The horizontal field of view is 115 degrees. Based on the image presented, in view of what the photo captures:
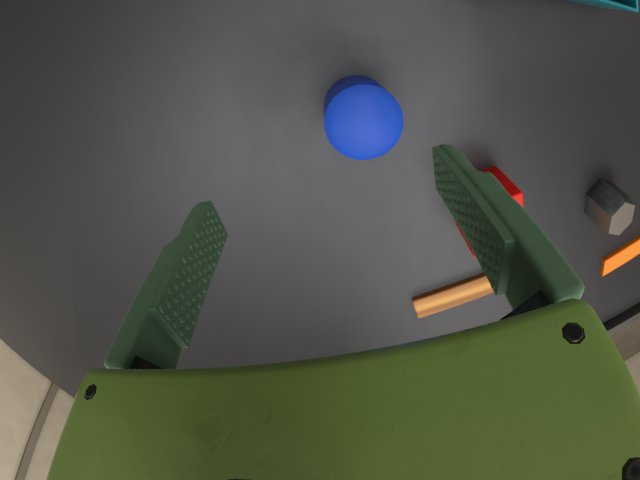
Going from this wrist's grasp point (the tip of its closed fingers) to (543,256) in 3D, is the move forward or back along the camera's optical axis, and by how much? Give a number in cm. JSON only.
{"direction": "back", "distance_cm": 7.9}

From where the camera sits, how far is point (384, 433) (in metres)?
0.04

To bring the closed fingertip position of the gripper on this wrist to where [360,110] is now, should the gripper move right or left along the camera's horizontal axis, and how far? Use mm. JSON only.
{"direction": "right", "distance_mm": 23}

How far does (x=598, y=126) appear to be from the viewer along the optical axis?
21.2 centimetres

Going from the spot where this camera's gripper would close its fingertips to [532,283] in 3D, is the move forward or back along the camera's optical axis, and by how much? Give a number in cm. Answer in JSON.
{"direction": "back", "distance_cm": 7.8}

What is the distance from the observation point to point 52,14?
0.15m

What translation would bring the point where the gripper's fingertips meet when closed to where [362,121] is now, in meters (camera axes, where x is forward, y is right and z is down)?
(0.036, 0.024, -0.049)

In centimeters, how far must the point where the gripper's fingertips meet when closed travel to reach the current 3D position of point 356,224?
14.6

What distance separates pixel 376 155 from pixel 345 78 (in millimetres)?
62

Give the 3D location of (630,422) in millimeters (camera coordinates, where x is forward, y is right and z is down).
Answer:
(23, 42, 25)

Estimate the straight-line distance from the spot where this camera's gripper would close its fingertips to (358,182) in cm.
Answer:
12.3

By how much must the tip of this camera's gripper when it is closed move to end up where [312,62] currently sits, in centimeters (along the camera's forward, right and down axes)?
(5.7, -0.6, -10.4)

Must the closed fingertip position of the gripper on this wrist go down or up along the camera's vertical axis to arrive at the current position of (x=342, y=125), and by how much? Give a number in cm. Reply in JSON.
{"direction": "up", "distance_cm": 4.7}

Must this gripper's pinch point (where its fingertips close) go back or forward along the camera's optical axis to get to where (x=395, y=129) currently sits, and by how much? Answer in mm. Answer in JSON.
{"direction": "forward", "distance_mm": 39}

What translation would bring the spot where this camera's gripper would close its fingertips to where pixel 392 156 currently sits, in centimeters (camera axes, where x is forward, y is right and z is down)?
(10.2, 5.7, -4.6)

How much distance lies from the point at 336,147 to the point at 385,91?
4.7 cm

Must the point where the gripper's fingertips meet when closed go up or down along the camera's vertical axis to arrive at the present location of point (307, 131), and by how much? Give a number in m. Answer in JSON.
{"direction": "up", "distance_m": 0.062}

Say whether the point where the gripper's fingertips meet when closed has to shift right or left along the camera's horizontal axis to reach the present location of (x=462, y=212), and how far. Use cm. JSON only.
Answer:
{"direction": "right", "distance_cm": 5.1}

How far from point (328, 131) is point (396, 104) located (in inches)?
1.78

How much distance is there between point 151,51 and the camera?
18.9 centimetres
